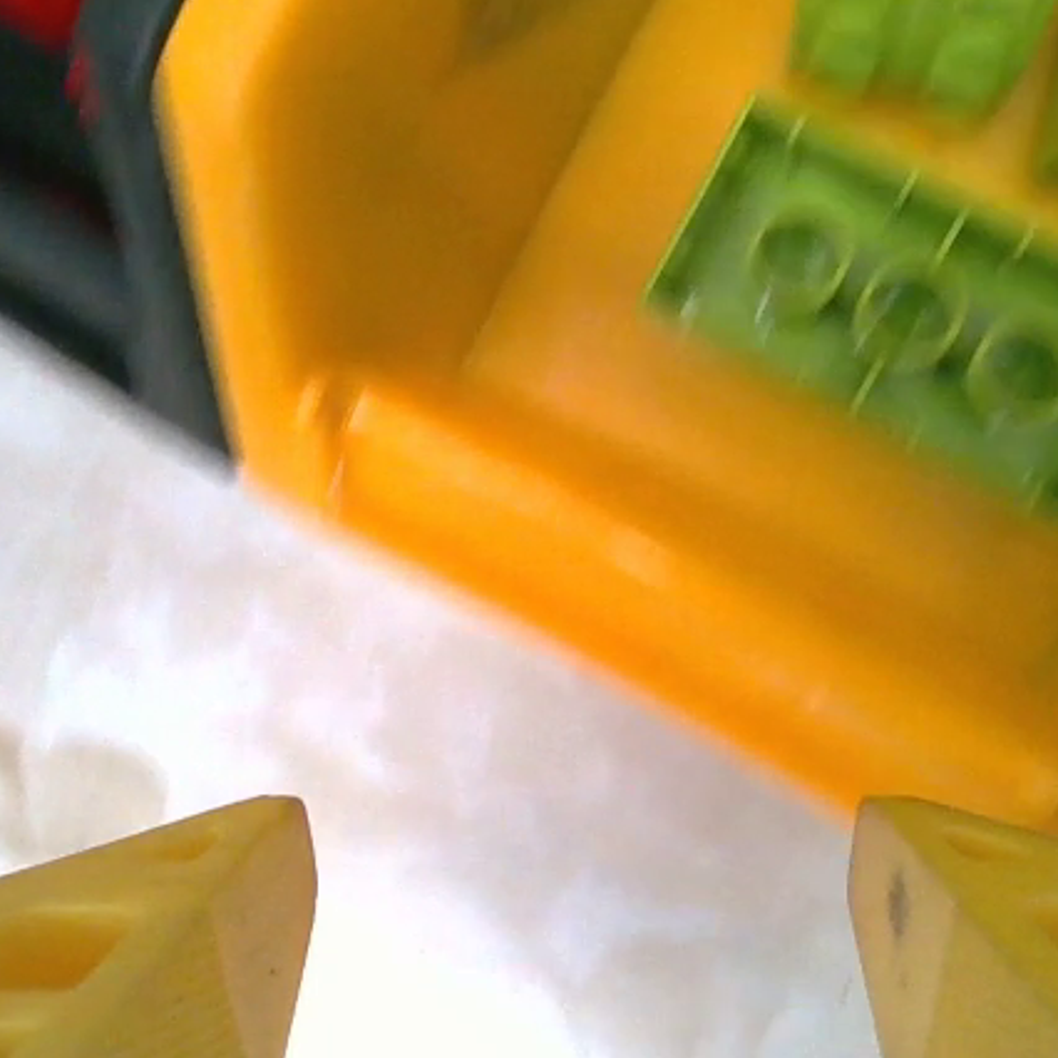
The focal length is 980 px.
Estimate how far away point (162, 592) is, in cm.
17.0
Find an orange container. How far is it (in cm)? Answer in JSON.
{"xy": [453, 95], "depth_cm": 11.1}
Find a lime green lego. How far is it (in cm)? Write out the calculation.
Location: (905, 304)
Edge pixels: (870, 417), (979, 208)
Apparent size = √((979 - 870)² + (417 - 208)²) = 236 px
Physical size ≈ 2.9 cm
Distance = focal length × physical size / apparent size = 980 × 2.9 / 236 = 12.0 cm
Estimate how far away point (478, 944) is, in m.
0.159
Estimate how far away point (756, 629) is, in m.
0.107
